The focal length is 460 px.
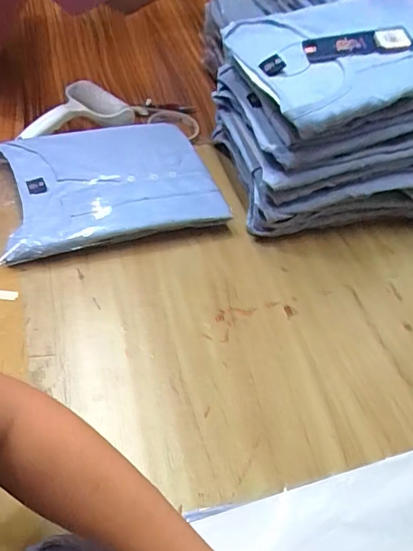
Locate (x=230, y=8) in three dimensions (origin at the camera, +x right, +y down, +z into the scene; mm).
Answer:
(32, -445, 859)

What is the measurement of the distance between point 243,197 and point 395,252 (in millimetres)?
222

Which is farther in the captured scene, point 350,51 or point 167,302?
point 350,51

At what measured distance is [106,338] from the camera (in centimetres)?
47.9

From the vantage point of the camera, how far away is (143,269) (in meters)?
0.551

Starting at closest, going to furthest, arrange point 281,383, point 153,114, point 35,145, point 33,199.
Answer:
point 281,383 → point 33,199 → point 35,145 → point 153,114

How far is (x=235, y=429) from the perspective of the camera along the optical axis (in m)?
0.443

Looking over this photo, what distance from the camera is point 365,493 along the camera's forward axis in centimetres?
38.8

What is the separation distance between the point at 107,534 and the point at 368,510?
0.737 feet

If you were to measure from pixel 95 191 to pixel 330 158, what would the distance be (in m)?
0.276

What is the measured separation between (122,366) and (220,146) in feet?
1.427

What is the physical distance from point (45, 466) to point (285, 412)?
0.267 metres

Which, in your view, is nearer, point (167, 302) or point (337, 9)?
point (167, 302)

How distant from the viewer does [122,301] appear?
515 millimetres

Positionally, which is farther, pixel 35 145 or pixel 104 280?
pixel 35 145

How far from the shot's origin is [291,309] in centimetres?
56.5

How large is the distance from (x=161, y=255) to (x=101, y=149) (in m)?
0.181

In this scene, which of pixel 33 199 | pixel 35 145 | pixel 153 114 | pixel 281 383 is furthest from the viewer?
pixel 153 114

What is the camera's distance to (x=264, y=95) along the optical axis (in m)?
0.573

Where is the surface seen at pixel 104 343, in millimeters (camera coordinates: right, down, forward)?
(-109, 73, 475)

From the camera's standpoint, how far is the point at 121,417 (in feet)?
1.400

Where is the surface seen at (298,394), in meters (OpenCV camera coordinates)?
(0.091, 0.124, 0.478)

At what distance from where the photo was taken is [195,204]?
0.605 metres
